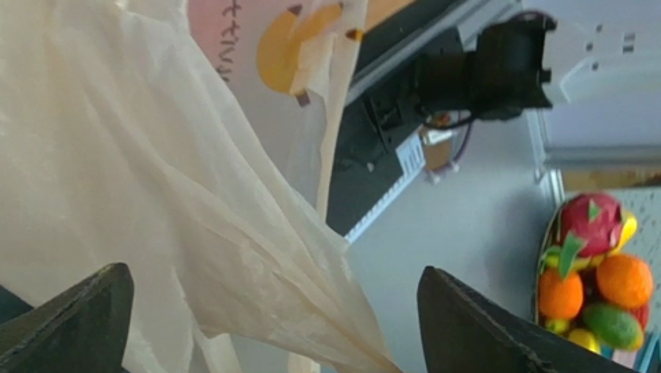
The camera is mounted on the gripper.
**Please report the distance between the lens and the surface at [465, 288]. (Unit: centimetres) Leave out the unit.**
13.1

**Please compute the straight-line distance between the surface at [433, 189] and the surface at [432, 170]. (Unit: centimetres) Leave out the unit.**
2.3

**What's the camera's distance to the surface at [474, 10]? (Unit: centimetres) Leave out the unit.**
76.7

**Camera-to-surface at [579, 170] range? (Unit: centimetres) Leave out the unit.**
94.0

